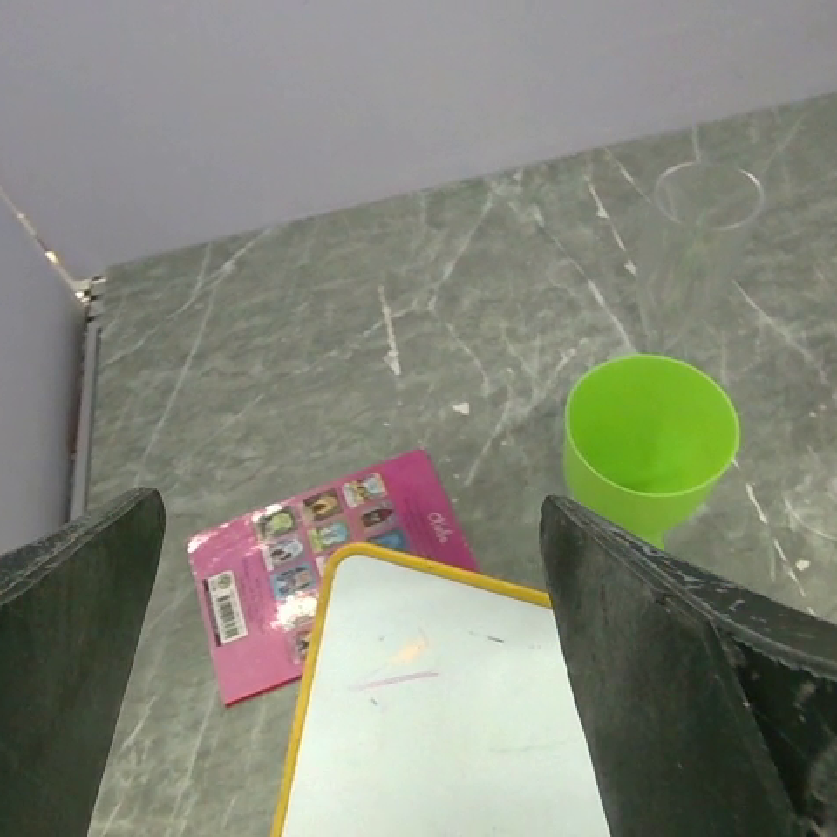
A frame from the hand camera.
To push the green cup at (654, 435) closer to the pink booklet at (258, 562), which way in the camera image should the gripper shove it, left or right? left
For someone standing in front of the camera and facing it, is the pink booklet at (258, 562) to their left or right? right
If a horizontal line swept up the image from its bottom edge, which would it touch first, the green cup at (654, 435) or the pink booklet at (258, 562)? the pink booklet
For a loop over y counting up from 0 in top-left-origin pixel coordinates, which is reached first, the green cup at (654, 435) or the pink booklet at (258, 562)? the green cup
